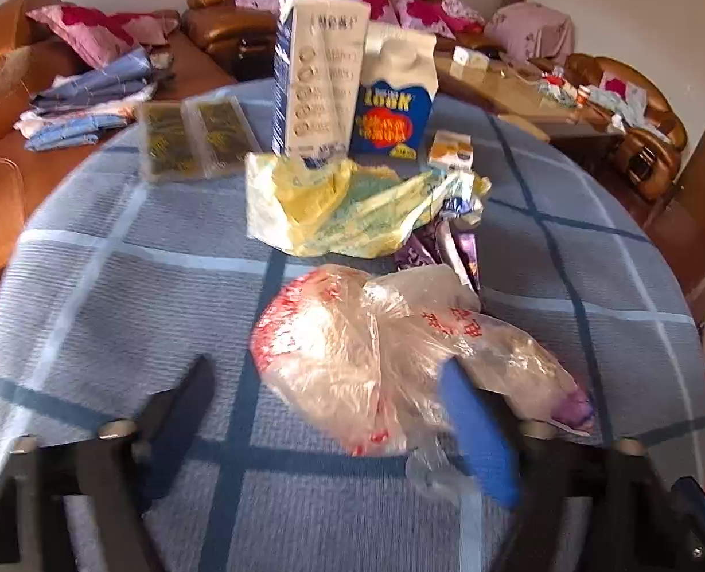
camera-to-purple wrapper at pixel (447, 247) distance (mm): 177
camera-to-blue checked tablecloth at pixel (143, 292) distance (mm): 163
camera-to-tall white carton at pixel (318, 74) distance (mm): 204
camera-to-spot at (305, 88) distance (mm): 209
